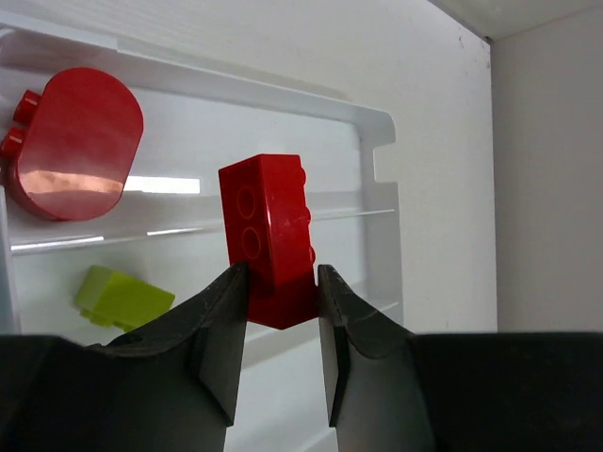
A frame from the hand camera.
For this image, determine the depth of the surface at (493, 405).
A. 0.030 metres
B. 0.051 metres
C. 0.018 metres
A. 0.030 metres
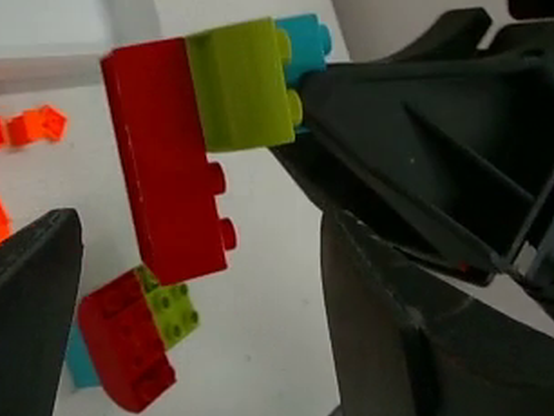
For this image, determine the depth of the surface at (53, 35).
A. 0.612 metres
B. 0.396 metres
B. 0.396 metres
